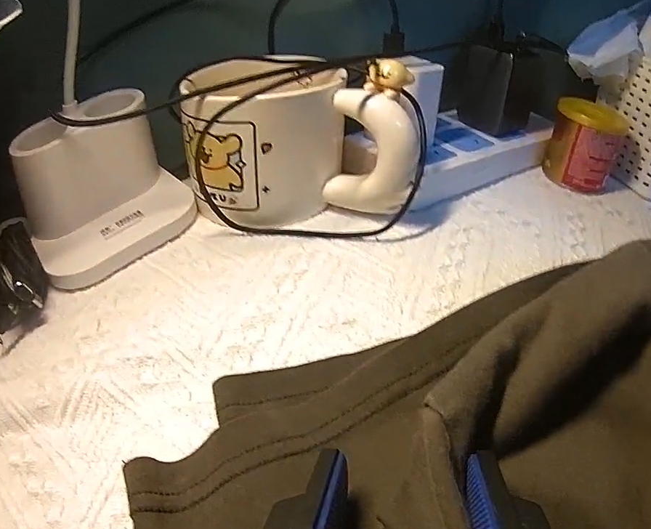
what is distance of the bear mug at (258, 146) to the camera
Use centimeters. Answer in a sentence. I'd say 22.7 cm.
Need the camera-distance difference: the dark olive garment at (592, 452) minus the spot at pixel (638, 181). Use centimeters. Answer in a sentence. Depth difference is -19.1 cm.
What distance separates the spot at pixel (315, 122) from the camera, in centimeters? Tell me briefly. Approximately 23.2 cm.
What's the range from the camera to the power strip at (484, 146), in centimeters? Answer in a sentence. The camera is 29.0 cm from the power strip at (484, 146).
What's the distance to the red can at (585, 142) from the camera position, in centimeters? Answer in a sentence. I'd say 27.7 cm.
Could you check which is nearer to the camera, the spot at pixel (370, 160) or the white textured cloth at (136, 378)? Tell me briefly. Looks like the white textured cloth at (136, 378).
